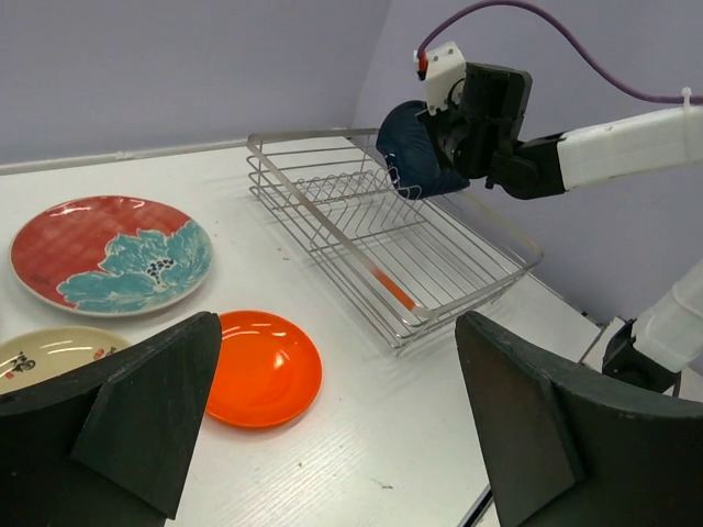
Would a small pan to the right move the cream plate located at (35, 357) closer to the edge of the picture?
Yes.
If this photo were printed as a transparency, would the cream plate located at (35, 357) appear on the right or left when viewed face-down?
Right.
